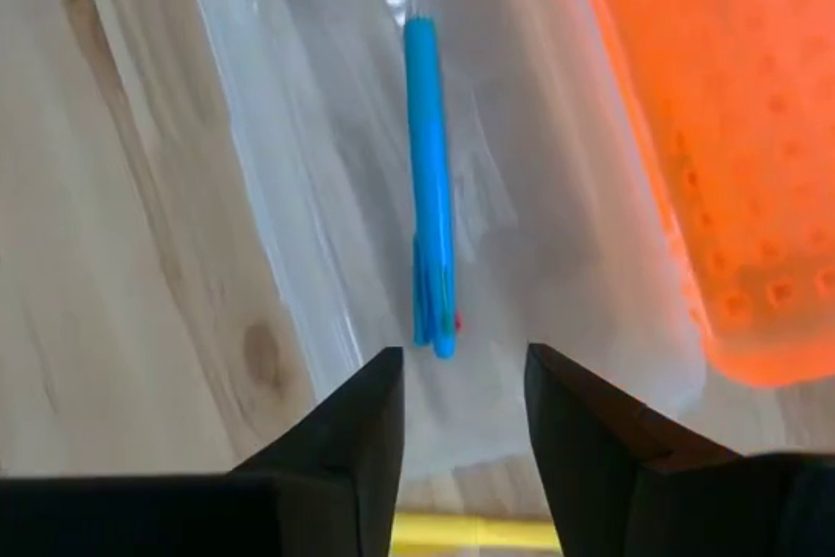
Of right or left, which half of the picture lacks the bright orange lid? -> left
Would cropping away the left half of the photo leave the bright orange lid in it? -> yes
